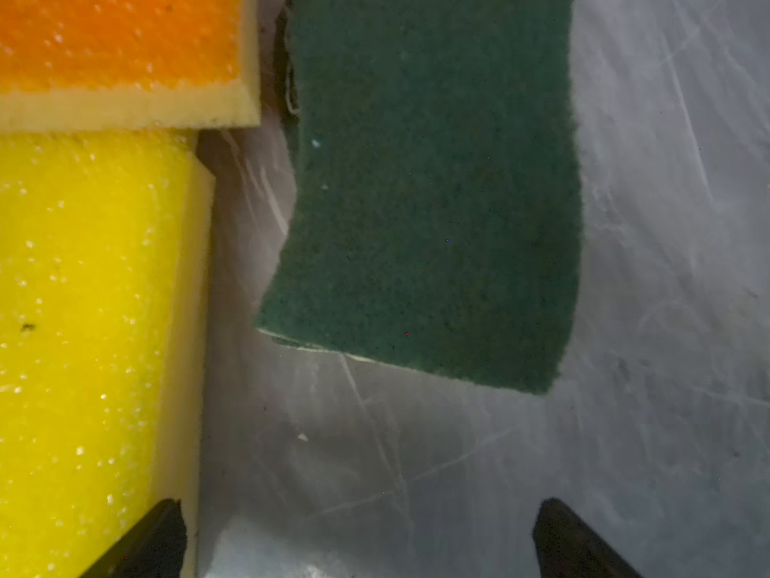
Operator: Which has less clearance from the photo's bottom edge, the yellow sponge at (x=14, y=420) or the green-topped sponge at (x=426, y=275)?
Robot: The yellow sponge
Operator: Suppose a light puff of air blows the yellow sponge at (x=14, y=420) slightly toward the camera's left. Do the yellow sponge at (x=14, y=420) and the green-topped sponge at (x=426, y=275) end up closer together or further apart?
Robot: Further apart
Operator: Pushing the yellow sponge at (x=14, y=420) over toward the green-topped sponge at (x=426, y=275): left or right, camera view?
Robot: Right
